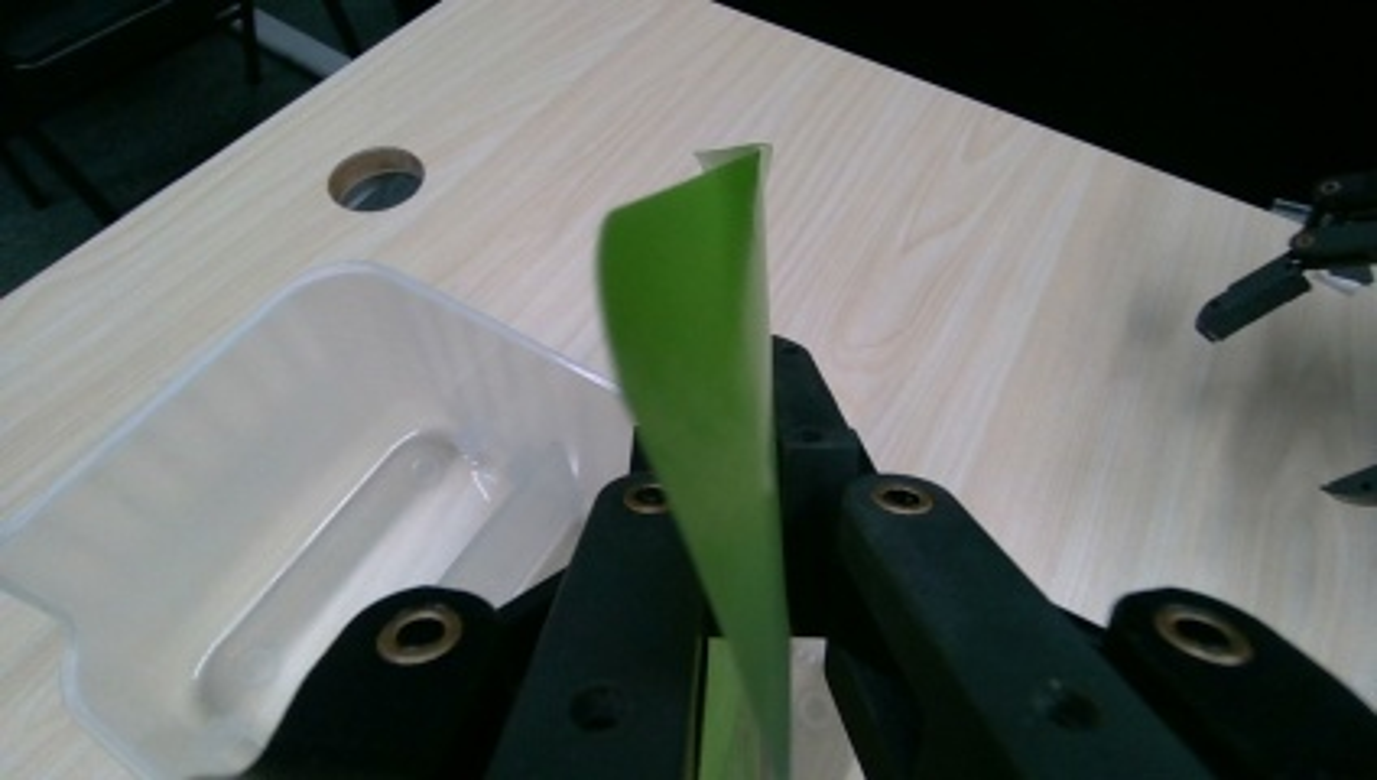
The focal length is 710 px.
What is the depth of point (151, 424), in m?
0.195
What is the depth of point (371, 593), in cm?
26.0
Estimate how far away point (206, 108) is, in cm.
134.4
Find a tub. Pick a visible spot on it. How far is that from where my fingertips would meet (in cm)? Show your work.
Where the fingertips would meet: at (751, 402), depth ≈ 11.2 cm
Tub: at (196, 489), depth ≈ 21.8 cm
Ahead = object depth − fingertip depth = 21.8 − 11.2 = 10.6 cm
Right of the fingertips ≈ -16.3 cm
Down from the fingertips ≈ 2.9 cm
Straight-line distance = √(ahead² + right² + down²) = √(10.6² + (-16.3)² + 2.9²) = 19.7 cm
